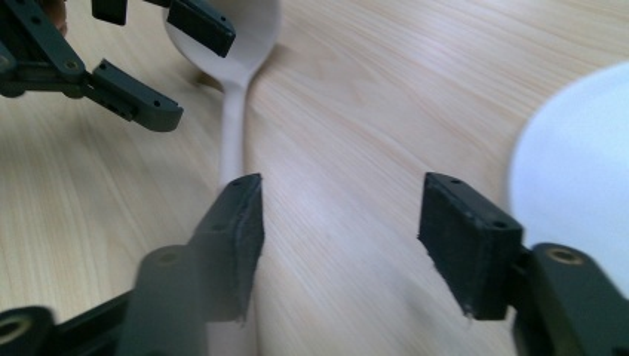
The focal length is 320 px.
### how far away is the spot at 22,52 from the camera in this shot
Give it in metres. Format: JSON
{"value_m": 0.14}

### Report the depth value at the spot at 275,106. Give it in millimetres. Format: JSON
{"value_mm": 221}

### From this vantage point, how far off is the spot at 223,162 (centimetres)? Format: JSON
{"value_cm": 20}

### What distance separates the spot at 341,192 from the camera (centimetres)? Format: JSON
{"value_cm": 17}

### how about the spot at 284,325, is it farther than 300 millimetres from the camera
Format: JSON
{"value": false}

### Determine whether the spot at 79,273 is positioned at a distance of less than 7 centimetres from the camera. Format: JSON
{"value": false}

